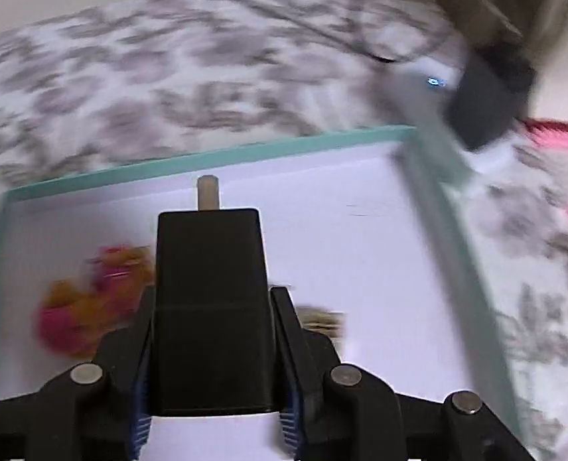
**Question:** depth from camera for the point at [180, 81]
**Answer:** 32.6 cm

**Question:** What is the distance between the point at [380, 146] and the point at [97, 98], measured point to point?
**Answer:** 24.1 cm

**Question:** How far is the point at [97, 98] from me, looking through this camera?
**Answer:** 31.7 cm

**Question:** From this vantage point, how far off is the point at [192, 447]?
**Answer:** 19.6 cm

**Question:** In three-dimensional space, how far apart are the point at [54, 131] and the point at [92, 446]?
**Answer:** 31.1 cm

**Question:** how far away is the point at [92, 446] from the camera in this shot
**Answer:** 6.3 cm

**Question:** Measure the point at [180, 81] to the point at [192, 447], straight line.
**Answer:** 28.3 cm

